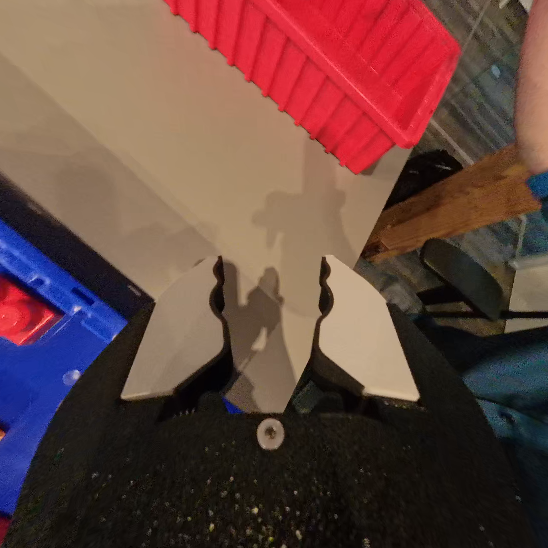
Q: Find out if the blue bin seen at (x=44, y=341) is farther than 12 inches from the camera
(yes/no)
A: No
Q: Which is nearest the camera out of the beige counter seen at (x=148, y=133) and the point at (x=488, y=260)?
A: Pretty sure it's the beige counter seen at (x=148, y=133).
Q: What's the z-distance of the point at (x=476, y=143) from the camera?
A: Estimated at 208.8 centimetres.
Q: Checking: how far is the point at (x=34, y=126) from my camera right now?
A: 24.1 centimetres.
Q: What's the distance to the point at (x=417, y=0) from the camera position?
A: The depth is 36.1 centimetres.
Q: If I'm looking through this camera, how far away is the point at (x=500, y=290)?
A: About 52.3 centimetres from the camera.
